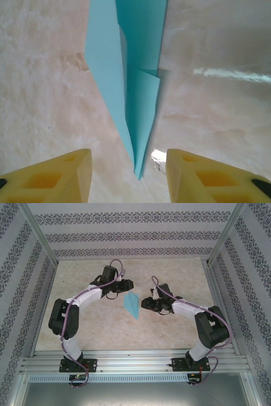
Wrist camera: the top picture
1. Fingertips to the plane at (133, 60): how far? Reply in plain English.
About 100 millimeters.
